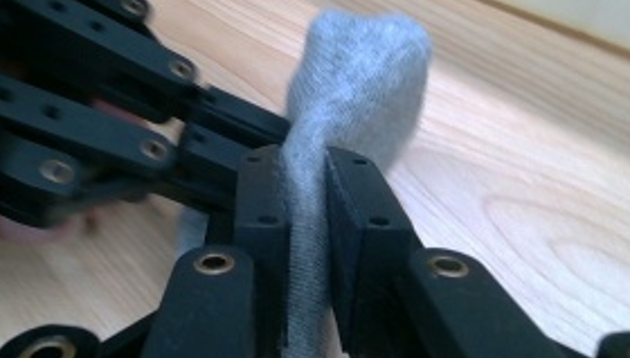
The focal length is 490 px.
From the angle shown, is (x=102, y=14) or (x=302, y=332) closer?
(x=302, y=332)

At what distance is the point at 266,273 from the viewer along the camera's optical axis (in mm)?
74

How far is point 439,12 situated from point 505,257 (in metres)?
0.110

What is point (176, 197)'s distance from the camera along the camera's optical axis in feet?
0.398

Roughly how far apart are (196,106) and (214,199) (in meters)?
0.028

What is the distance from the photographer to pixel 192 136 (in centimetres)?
11.9

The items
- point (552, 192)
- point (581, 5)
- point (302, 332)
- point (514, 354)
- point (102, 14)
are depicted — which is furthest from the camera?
point (581, 5)

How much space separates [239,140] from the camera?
0.432 feet

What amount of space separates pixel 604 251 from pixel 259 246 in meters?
0.116

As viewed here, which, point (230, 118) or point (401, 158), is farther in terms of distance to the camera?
point (401, 158)

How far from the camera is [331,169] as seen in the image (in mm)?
88

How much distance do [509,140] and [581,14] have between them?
5.7 cm

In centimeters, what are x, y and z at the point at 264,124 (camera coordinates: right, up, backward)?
(-1.4, 1.5, -13.2)

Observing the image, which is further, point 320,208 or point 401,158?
point 401,158

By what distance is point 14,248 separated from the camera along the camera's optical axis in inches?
6.10

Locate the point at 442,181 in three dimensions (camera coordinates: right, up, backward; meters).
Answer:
(0.040, -0.001, -0.162)

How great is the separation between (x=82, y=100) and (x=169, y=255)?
0.054 m

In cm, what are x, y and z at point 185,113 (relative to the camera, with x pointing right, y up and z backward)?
(-3.6, 1.8, -13.1)

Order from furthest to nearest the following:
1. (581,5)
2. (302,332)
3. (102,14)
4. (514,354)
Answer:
(581,5), (102,14), (302,332), (514,354)

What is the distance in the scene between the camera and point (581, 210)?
0.505 ft

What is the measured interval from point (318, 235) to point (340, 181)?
13 mm

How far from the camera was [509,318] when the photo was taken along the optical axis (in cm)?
6.0

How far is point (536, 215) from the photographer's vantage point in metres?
0.154
